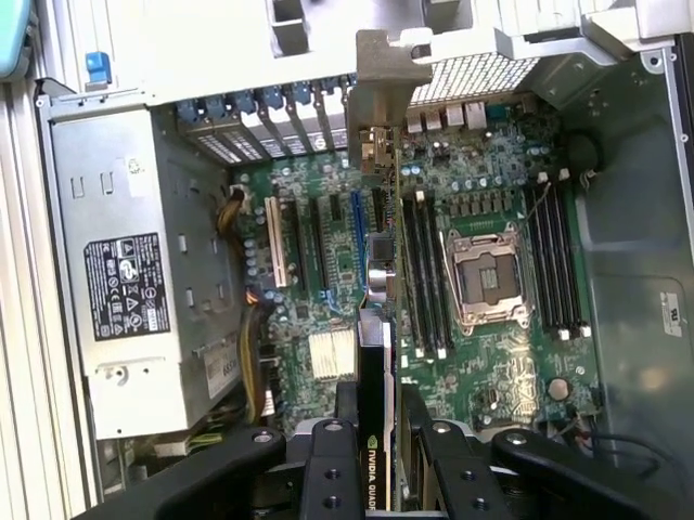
Is the surface at column 351, row 215 located more distant from the camera compared to the gpu at column 376, row 359? (Y/N)
Answer:
Y
How far does the motherboard at column 326, row 282 lie from the point of view of this shot? (Unit: millimetres)
Answer:
411 mm
If I'm looking through this camera, how far away is the surface at column 137, row 420? (Unit: millimetres)
Answer:
276 mm
Which is the far one, the surface at column 146, row 163 or the surface at column 264, row 264?
Answer:
the surface at column 264, row 264
Which is the closer of the two, the surface at column 130, row 256 or the surface at column 549, row 319?
Answer:
the surface at column 130, row 256
Let me know the depth of the surface at column 648, row 85. (Unit: millimetres)
Answer:
276 mm
What's the as-the-crow-flies distance from the gpu at column 376, row 359 to the motherboard at column 326, row 282? (Unit: millimetres)
Answer:
275 mm
